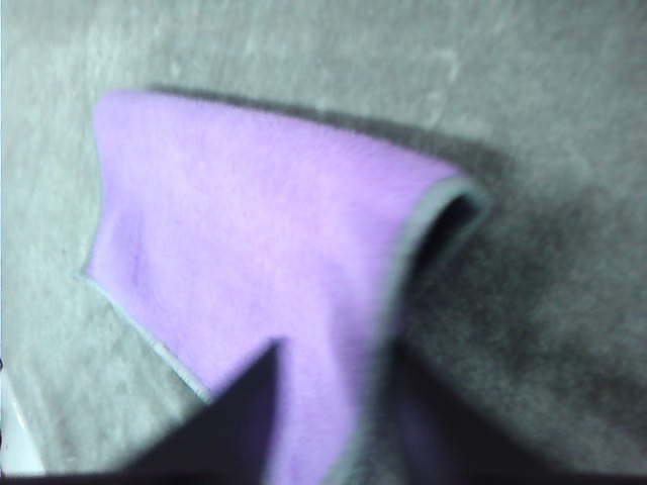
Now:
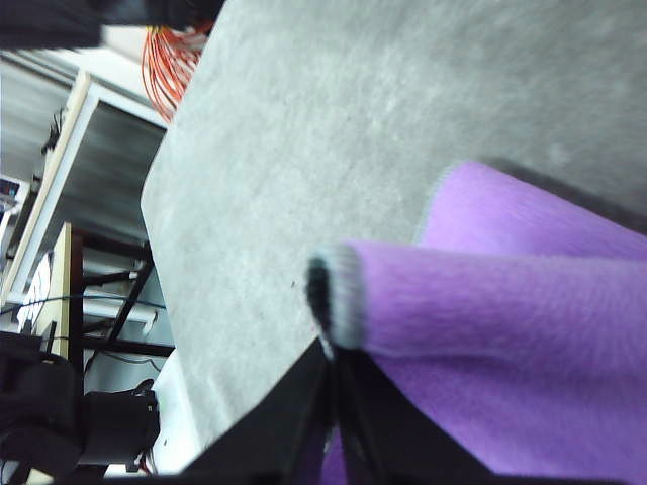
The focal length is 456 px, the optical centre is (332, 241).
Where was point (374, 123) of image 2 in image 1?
[91, 92]
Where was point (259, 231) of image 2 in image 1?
[37, 222]
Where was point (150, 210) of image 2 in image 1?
out of view
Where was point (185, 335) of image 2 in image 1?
[5, 344]
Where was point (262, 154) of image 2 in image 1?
[31, 153]
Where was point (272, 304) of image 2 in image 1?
[53, 277]
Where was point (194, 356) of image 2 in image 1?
[14, 357]
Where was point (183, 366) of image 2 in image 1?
[9, 372]
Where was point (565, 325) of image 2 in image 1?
moved
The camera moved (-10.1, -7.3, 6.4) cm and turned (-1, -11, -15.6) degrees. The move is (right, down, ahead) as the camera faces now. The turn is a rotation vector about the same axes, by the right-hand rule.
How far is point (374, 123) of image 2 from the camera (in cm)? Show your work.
In image 1: (91, 92)
Lens distortion: small
Without the rotation = (91, 92) rotated by (1, 11, 15.6) degrees = (237, 49)
Parallax in x = 237 − 374 = -137 px
Pixels from centre = 237 − 332 = -95 px
Depth = (focal length × move right − pixels from centre × move ahead) / parallax = (456 × (-10.1) − (-95) × 6.4) / (-137) = (-4605.6 − (-608)) / (-137) = -3997.6 / (-137) = 29.2 cm
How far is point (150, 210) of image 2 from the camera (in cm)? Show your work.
In image 1: out of view, so can't triangulate
Depth ≈ 64.6 cm
